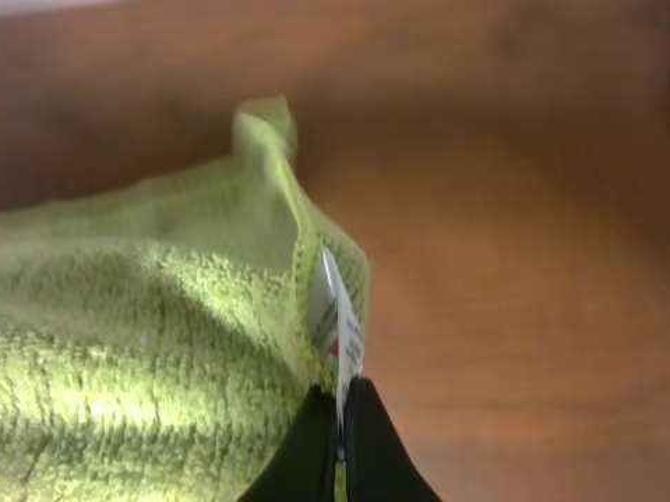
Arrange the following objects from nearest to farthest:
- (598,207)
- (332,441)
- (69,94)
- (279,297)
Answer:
1. (332,441)
2. (279,297)
3. (598,207)
4. (69,94)

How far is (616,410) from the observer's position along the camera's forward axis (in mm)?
256

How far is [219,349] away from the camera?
235 millimetres

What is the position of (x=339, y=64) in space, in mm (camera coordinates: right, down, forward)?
(3, -128, 310)

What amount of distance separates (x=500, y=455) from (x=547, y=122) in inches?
8.13

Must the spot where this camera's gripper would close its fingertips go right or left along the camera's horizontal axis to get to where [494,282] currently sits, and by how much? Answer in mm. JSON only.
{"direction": "right", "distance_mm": 97}

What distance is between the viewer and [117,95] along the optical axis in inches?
12.83

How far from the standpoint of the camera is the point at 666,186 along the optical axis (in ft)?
0.894

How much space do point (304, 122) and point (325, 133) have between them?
0.017 m

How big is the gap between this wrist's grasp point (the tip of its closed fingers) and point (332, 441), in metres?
0.023

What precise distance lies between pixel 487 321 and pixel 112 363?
212 mm

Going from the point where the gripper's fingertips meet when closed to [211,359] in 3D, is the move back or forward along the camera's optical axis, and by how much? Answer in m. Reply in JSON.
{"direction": "forward", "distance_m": 0.140}

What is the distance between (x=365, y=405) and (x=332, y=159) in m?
0.237

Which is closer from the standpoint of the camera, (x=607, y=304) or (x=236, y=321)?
(x=236, y=321)

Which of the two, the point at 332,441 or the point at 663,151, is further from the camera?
the point at 663,151

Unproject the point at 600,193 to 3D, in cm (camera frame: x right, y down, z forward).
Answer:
(16.4, -3.6, 27.6)

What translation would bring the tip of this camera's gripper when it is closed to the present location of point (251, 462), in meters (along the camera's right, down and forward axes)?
(-0.042, 0.071, 0.131)

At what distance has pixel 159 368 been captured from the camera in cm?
23.6

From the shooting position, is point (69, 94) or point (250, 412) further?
point (69, 94)

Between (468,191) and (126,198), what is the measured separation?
0.229m

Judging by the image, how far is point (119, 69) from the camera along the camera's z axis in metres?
0.330

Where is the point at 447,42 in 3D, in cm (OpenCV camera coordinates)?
(7.6, -14.1, 30.4)

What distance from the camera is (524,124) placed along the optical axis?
0.289m

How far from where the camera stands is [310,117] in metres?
0.306

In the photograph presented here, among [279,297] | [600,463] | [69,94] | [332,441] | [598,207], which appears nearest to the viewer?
[332,441]

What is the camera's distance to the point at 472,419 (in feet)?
0.867

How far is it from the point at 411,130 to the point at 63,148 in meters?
0.246
